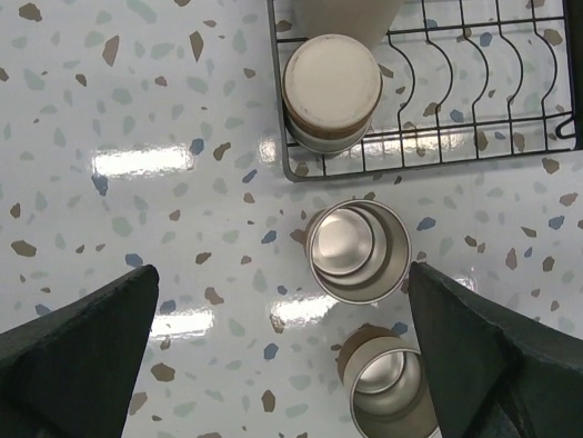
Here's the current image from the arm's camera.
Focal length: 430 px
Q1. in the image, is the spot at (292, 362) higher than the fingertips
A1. No.

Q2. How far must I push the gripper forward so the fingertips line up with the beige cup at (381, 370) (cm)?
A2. 6.9cm.

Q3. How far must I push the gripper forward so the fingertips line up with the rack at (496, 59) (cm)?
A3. 29.8cm.

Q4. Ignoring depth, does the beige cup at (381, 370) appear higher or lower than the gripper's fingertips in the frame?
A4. In the frame, the beige cup at (381, 370) appears lower than the gripper's fingertips.

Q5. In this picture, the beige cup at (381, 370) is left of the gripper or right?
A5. Right, as far as I can tell.

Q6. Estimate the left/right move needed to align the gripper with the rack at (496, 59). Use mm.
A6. Maybe 194mm right.

